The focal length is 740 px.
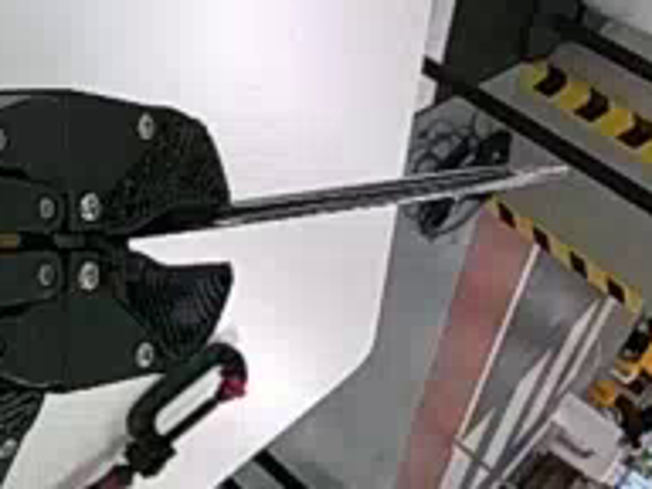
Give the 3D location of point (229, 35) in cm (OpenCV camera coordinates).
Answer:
(-5.9, -13.2, 48.4)

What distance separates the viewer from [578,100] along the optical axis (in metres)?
2.576

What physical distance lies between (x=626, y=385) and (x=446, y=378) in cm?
662.4

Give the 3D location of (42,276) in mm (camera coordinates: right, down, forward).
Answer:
(-52, 6, 151)

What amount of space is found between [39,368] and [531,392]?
7073mm

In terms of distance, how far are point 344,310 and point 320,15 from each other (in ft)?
1.282

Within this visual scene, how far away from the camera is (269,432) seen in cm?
88.6

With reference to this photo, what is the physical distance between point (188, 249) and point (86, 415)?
156 mm

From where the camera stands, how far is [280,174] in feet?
2.000

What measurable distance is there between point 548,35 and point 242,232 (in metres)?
2.252

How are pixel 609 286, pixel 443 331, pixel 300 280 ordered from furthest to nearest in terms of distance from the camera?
pixel 443 331, pixel 609 286, pixel 300 280

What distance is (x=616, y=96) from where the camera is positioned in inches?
101.11

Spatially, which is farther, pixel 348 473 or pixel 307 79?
pixel 348 473

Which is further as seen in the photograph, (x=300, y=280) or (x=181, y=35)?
(x=300, y=280)

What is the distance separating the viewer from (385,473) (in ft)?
15.611

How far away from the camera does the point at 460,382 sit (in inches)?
188.23

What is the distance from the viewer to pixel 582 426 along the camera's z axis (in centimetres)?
938.1

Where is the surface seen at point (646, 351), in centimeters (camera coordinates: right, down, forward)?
(443.6, 149.9, 963.1)

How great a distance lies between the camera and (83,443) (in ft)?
2.068

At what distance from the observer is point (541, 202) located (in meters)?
2.835

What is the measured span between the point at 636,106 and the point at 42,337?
270.4 centimetres

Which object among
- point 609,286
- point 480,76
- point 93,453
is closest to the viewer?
point 93,453
